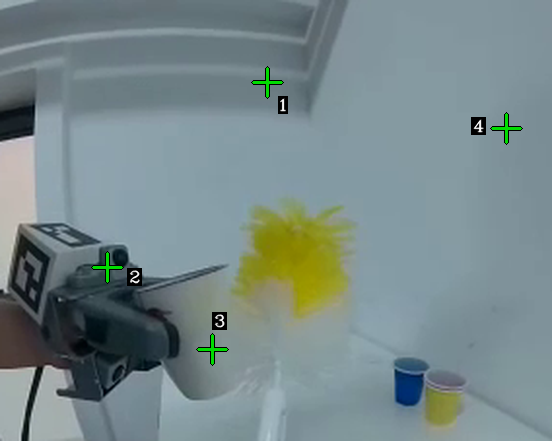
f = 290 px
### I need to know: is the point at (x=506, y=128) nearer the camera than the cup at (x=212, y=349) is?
Nope

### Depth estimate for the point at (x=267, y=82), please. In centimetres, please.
Approximately 124.0 cm

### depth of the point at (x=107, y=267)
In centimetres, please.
Approximately 23.9 cm

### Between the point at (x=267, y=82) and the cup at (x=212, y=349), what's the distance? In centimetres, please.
Approximately 124.8 cm

